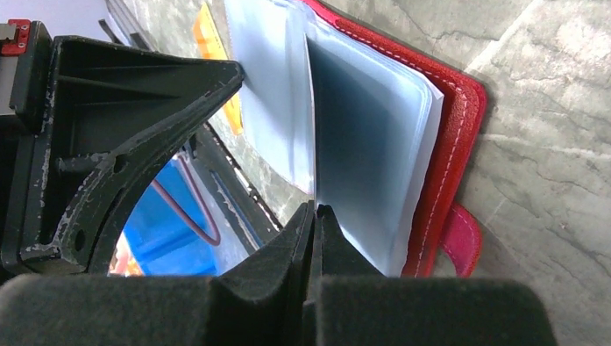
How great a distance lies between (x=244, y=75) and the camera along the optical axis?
20.2 cm

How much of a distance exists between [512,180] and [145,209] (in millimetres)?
601

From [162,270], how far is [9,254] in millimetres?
532

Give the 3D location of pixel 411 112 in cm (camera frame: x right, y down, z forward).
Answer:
(3.1, -1.7, 10.7)

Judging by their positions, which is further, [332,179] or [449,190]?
[332,179]

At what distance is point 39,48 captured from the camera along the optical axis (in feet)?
0.521

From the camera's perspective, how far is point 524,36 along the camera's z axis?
79 mm

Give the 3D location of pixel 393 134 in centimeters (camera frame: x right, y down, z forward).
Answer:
(2.8, -1.2, 11.7)

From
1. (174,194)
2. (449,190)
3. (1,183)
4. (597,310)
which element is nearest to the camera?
(597,310)

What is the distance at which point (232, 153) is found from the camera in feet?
1.095

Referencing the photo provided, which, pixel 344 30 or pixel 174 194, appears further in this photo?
pixel 174 194

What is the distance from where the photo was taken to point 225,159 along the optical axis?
359mm

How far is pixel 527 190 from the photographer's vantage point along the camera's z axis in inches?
3.66

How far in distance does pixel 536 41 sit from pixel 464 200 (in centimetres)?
5.2

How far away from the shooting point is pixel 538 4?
7.4 centimetres

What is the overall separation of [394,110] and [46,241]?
0.399 feet

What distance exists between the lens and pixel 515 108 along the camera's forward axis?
87mm

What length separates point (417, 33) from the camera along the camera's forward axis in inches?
4.12

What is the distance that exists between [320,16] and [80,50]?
0.113 meters

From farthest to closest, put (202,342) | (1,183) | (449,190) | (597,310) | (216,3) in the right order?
(216,3) → (1,183) → (449,190) → (597,310) → (202,342)

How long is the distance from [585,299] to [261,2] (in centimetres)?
15.2

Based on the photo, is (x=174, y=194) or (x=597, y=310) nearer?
(x=597, y=310)

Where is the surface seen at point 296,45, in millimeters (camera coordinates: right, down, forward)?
(-3, -50, 149)
